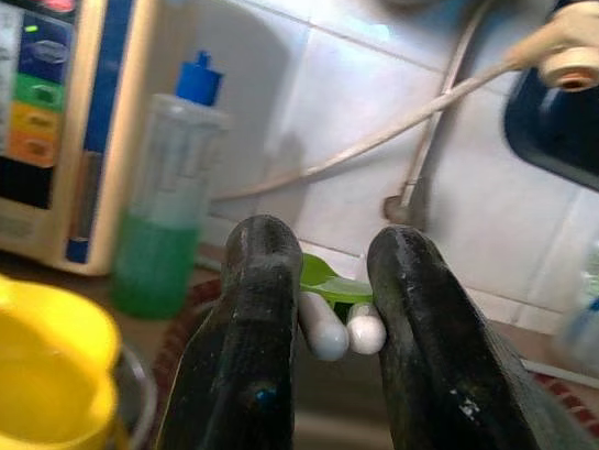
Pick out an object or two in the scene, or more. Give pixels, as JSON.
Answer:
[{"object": "yellow cup", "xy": [12, 384]}]

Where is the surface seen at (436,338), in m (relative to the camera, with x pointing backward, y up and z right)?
(-0.064, -0.016, 0.020)

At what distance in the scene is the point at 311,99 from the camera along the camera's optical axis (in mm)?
493

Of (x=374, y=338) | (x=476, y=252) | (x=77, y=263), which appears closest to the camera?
(x=374, y=338)

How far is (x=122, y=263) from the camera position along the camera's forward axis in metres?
0.34

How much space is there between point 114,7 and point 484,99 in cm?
40.6

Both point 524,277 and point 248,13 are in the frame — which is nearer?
point 248,13

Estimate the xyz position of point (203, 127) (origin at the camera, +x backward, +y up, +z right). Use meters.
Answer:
(-0.312, 0.069, -0.067)

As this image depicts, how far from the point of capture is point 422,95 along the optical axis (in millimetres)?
503

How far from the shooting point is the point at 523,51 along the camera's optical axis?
0.33 metres

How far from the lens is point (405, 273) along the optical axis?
79 millimetres

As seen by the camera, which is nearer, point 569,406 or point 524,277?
point 569,406

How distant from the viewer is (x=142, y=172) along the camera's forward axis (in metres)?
0.32

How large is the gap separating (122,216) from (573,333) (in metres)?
0.50

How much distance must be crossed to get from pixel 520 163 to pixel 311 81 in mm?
276

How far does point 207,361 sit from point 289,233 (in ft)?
0.14

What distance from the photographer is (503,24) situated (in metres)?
0.48

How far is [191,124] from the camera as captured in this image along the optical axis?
309 mm
